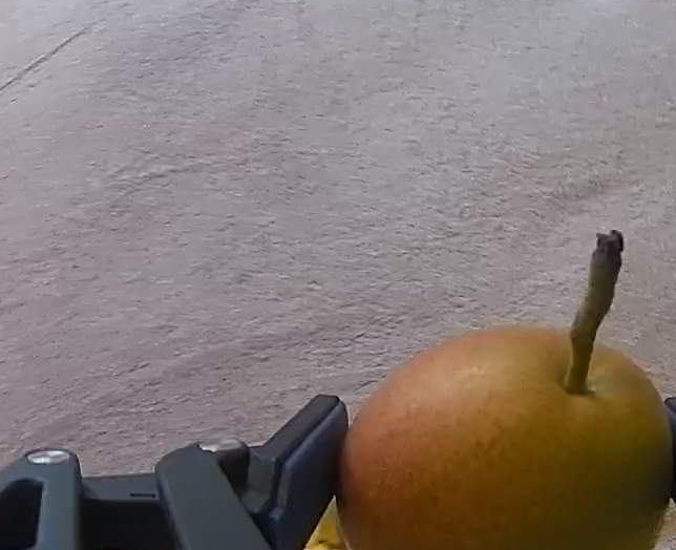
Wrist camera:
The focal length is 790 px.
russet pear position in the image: (504, 473)
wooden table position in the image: No wooden table in this image
